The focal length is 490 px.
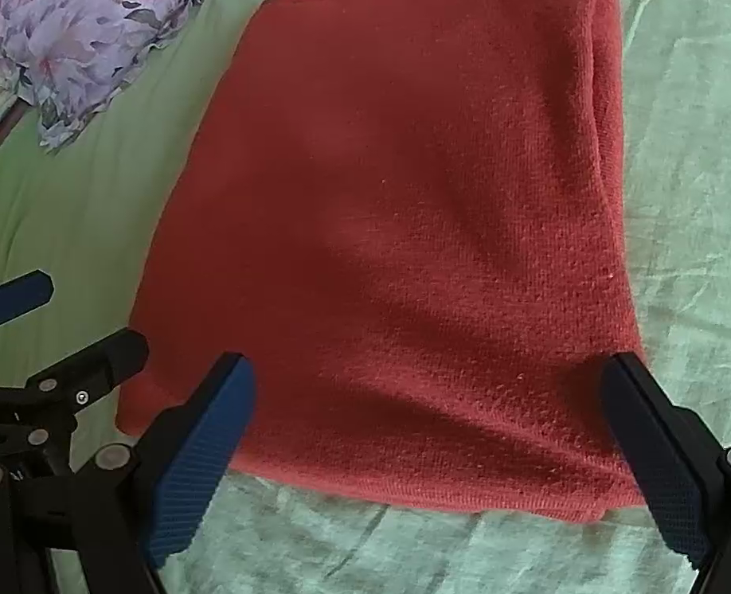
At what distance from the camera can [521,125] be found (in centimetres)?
18.7

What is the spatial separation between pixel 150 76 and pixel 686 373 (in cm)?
51.4

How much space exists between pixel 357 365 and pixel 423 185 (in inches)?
3.03

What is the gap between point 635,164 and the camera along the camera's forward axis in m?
0.200

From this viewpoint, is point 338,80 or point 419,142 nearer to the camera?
point 419,142

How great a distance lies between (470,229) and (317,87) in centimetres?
12.4

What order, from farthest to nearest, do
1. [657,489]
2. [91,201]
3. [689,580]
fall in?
[91,201] > [689,580] > [657,489]

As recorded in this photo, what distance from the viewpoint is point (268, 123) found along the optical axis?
0.249 metres

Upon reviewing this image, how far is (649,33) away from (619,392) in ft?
0.758

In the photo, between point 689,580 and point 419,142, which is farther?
point 419,142

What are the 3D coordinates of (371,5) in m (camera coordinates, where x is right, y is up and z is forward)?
(0.000, 0.170, 0.254)

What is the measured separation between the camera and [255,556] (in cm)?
21.2

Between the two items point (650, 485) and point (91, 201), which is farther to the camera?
point (91, 201)

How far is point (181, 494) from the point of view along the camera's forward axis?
3.24 inches

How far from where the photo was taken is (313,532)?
20.6 cm

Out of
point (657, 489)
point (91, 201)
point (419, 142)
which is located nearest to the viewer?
point (657, 489)

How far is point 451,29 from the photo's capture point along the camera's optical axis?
21.9 centimetres

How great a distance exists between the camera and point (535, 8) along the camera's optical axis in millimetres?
200

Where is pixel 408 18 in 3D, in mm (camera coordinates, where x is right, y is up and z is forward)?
(20, 150, 236)

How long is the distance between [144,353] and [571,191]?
17.1 centimetres

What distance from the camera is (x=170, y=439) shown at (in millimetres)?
87

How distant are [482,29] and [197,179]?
0.564ft

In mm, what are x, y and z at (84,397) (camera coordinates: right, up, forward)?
(-92, -36, 140)
